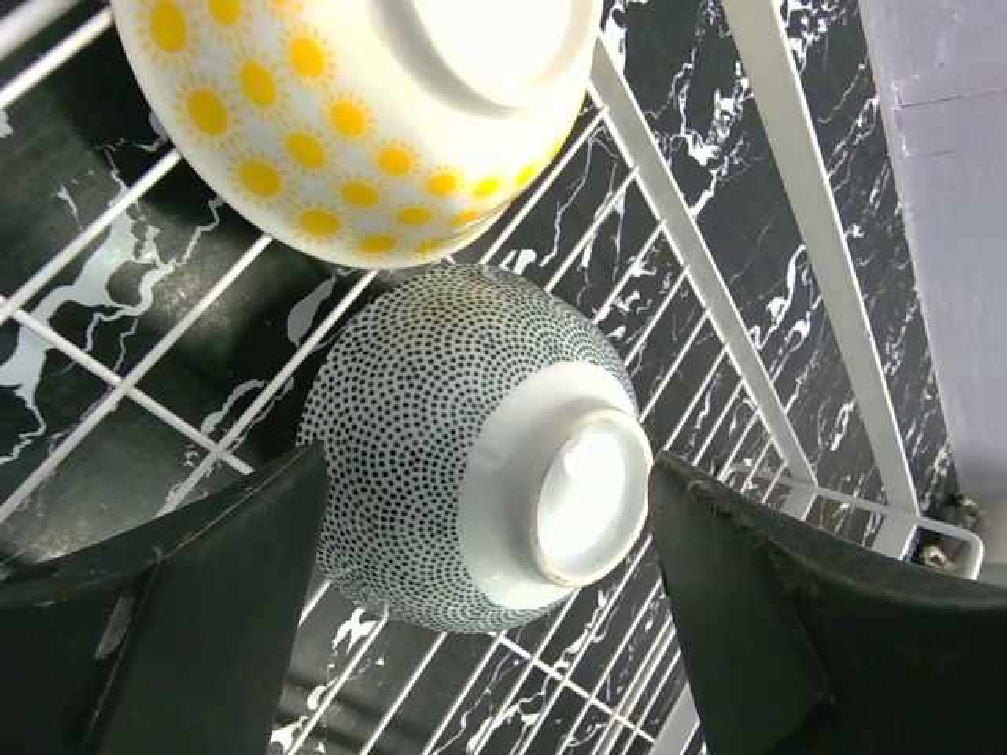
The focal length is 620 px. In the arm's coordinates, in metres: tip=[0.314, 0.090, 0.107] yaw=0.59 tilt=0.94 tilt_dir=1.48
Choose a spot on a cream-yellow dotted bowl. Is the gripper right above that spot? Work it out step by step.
Cream-yellow dotted bowl: pixel (372, 129)
Going straight down, the gripper lands at: (484, 460)
Gap right in the picture ≈ -0.026 m
Gap up in the picture ≈ 0.073 m
Picture right, in the arm's axes = (cos(yaw), sin(yaw)) = (cos(0.59), sin(0.59)) = (0.831, 0.556)
Picture up, in the arm's axes = (-sin(yaw), cos(yaw)) = (-0.556, 0.831)
Move = gap right · picture right + gap up · picture up = -0.026 · (0.831, 0.556) + 0.073 · (-0.556, 0.831) = (-0.062, 0.046) m
Target = tip + move = (0.314, 0.090) + (-0.062, 0.046) = (0.252, 0.136) m
Length of the move = √((-0.062)² + 0.046²) = 0.077 m
Lined up (within 0.02 m)? 0.077 ≥ 0.02, so no
